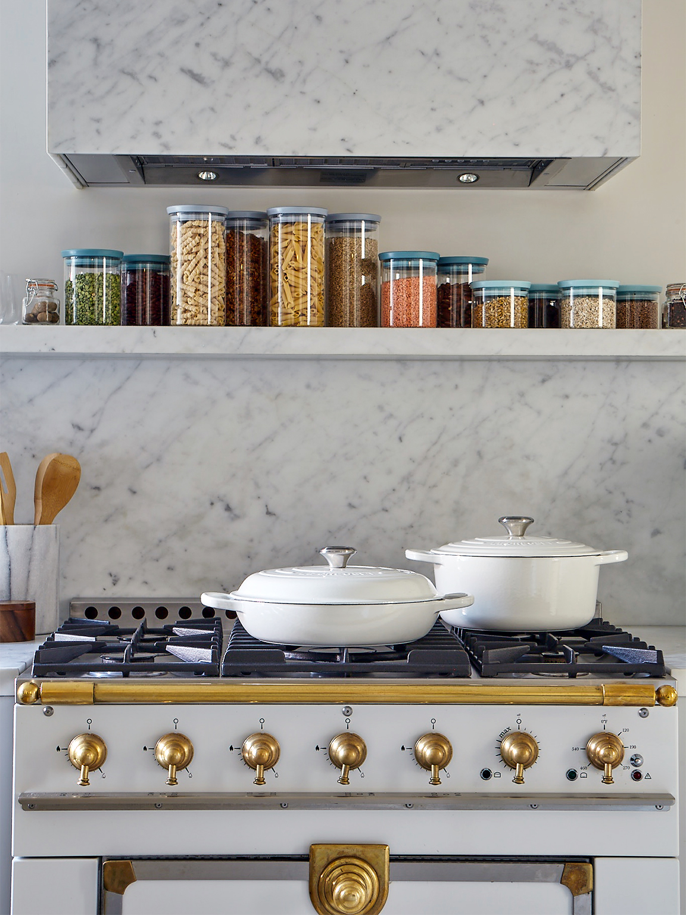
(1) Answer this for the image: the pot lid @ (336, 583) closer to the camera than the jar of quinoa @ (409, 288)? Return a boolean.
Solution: true
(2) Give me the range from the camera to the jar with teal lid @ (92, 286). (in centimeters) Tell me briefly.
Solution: The jar with teal lid @ (92, 286) is at a depth of 248 cm.
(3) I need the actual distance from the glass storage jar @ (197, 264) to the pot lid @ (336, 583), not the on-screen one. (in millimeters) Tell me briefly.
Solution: Going straight from the glass storage jar @ (197, 264) to the pot lid @ (336, 583) covers 688 mm.
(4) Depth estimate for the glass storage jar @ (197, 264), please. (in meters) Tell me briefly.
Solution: Looking through the camera, the glass storage jar @ (197, 264) is about 2.43 m away.
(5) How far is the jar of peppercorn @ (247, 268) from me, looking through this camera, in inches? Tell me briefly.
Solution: The z-distance from the camera to the jar of peppercorn @ (247, 268) is 97 in.
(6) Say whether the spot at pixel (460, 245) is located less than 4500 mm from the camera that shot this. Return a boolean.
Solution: true
